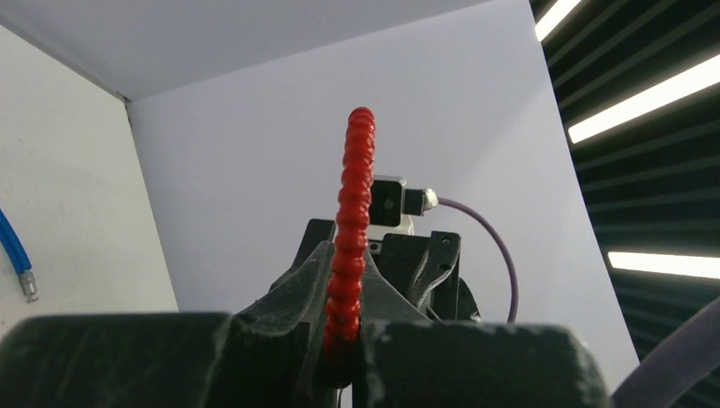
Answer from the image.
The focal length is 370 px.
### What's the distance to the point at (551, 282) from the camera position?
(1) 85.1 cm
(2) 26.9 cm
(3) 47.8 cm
(1) 85.1 cm

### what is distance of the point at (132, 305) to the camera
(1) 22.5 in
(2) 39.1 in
(1) 22.5 in

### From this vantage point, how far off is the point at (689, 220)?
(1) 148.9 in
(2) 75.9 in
(2) 75.9 in

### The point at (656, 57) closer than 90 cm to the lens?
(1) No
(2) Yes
(1) No

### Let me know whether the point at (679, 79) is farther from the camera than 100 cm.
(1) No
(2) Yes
(2) Yes

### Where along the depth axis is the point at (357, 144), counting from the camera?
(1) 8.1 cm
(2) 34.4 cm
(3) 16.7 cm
(1) 8.1 cm

